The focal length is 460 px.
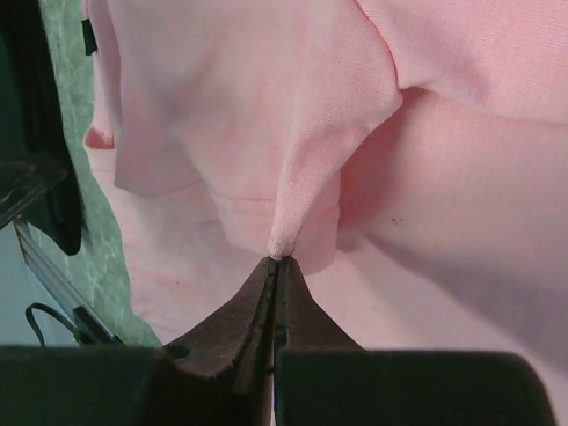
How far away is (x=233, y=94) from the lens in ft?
0.596

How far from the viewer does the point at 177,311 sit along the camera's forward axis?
312 millimetres

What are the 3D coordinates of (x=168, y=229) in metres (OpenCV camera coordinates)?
(-0.070, 0.010, 0.278)

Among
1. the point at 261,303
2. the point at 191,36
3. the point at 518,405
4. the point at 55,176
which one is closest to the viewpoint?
the point at 518,405

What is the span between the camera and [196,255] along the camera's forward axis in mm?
263

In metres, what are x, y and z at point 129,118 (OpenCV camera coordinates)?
(-0.082, -0.050, 0.244)

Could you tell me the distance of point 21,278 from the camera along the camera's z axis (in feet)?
2.198

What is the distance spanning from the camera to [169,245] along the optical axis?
28.6 centimetres

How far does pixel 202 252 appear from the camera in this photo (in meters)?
0.258

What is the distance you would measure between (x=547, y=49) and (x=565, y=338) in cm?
7.7

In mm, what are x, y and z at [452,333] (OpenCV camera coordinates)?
(56, 40, 150)

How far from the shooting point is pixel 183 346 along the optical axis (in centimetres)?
7.9

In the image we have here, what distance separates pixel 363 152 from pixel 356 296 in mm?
60

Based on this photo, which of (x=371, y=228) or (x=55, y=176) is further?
(x=55, y=176)

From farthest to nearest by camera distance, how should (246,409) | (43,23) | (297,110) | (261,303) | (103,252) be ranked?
1. (103,252)
2. (43,23)
3. (297,110)
4. (261,303)
5. (246,409)

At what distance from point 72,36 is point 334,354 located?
0.313 meters

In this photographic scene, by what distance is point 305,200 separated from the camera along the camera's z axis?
0.139m

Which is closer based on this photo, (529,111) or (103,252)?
(529,111)

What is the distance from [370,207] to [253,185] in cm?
5.2

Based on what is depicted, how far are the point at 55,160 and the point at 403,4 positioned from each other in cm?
17.8

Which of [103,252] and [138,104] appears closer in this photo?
[138,104]

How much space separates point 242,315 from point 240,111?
0.106 meters

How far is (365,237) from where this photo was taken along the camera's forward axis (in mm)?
163
